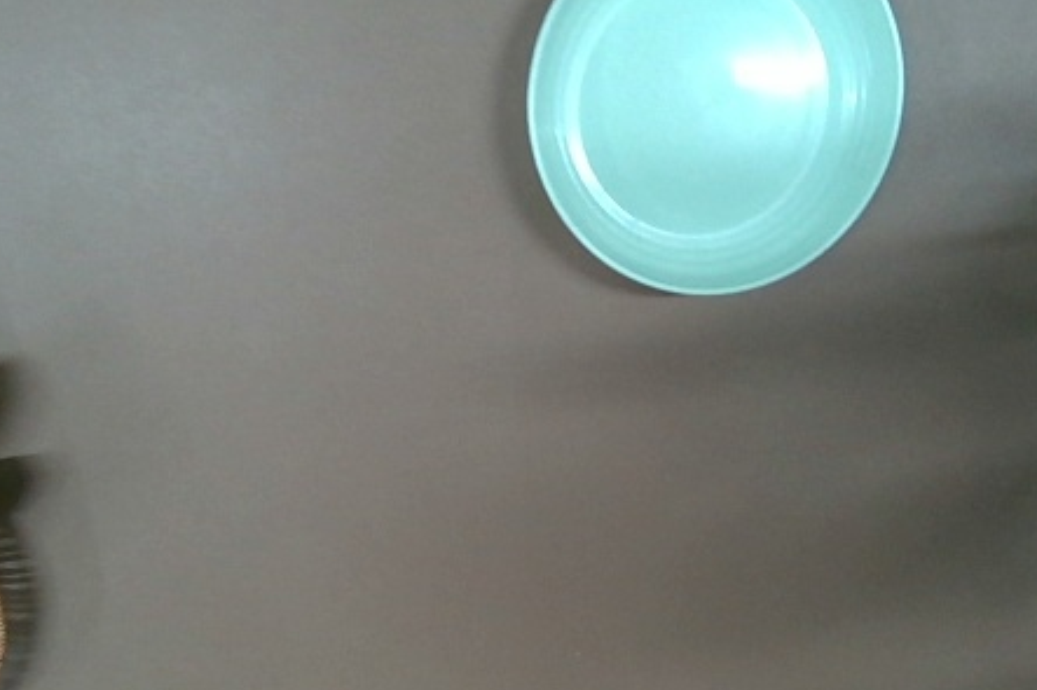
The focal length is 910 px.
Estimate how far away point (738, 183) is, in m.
0.501
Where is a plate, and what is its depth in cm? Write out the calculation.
Pixel: (717, 66)
Opposite edges: (527, 93), (902, 93)
Size in the image = 902 - 527 = 375 px
Actual size ≈ 19.8 cm
Distance = focal length * actual size / size in the image = 910 * 19.8 / 375 = 48.0 cm
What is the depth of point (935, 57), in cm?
49.4
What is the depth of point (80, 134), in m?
0.473
